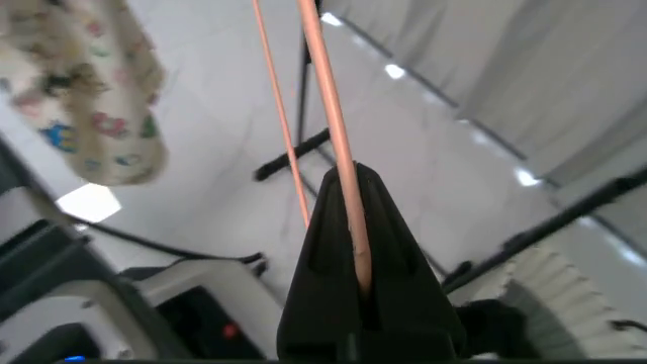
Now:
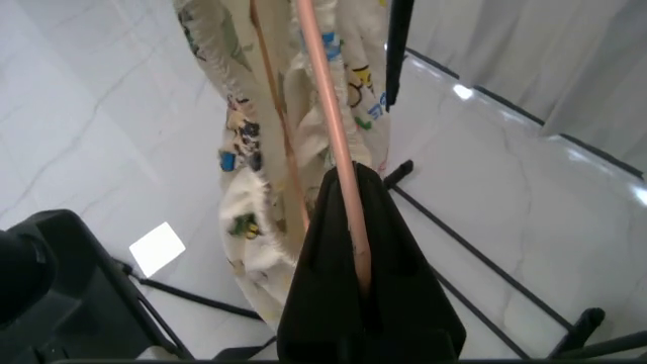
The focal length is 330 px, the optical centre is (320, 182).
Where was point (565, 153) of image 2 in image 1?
[471, 134]
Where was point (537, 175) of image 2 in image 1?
[444, 151]
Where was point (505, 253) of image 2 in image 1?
[406, 213]
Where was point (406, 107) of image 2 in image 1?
[345, 79]
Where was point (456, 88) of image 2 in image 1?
[389, 67]
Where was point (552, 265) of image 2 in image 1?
[443, 226]
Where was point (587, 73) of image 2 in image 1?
[492, 64]
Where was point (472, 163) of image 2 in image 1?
[392, 134]
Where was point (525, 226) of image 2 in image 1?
[426, 192]
